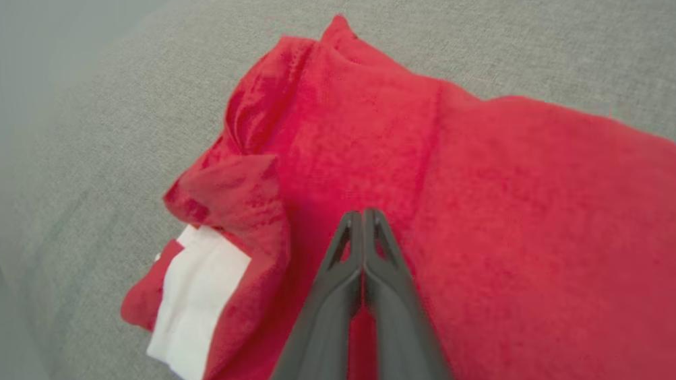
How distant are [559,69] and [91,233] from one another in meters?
0.286

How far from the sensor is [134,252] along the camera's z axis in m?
0.187

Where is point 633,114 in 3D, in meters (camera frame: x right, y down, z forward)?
(0.132, -0.034, 0.140)

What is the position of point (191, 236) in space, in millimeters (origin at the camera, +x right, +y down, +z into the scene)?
(-63, 20, 146)

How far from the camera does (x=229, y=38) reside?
0.281 meters

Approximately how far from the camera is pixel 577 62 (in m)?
0.166

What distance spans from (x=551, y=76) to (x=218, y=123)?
195mm

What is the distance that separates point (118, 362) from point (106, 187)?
11.8 centimetres

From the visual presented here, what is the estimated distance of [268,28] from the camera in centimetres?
27.1

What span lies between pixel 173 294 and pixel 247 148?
0.067 meters

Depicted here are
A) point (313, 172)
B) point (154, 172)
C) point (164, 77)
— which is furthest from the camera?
point (164, 77)

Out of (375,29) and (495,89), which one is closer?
(495,89)

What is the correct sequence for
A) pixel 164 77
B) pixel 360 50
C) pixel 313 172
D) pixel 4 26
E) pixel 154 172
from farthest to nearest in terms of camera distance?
pixel 4 26, pixel 164 77, pixel 154 172, pixel 360 50, pixel 313 172

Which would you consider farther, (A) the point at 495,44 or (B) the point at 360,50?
(A) the point at 495,44

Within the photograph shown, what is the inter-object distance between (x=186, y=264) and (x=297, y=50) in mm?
104

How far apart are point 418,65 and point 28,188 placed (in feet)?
1.012

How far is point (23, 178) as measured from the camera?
0.891 feet

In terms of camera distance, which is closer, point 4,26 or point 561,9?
point 561,9

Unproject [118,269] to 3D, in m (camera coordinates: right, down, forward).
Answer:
(-0.122, 0.044, 0.186)

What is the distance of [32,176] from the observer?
0.882 ft

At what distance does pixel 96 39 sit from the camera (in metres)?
0.798

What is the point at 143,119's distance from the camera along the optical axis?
25.2 cm

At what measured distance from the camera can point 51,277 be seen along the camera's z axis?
8.19 inches
